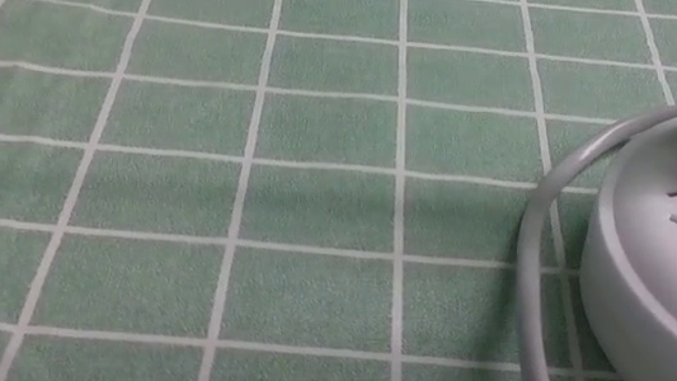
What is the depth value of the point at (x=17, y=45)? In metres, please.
approximately 0.434 m

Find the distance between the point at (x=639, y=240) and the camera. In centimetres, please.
approximately 30.8 cm

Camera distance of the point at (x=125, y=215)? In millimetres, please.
approximately 358 mm

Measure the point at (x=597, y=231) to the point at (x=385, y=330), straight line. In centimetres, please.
approximately 6.6 cm

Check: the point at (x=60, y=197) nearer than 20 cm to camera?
nope

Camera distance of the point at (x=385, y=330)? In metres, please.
approximately 0.322 m

